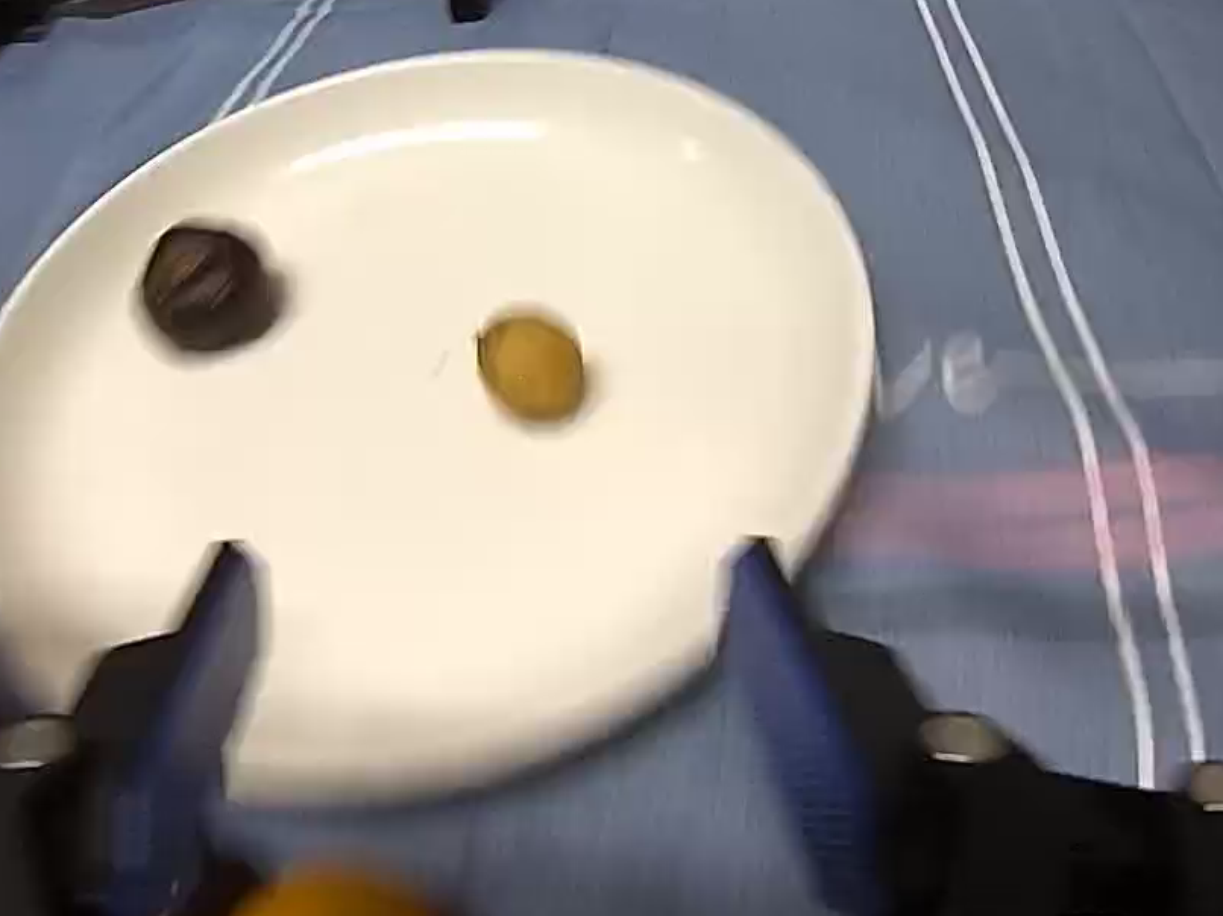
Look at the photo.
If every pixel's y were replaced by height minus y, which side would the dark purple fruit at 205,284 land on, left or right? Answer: left
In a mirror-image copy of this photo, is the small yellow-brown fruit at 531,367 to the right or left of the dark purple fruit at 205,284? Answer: left
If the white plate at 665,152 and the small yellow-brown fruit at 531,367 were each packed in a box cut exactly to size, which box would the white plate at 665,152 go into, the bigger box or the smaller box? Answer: the bigger box
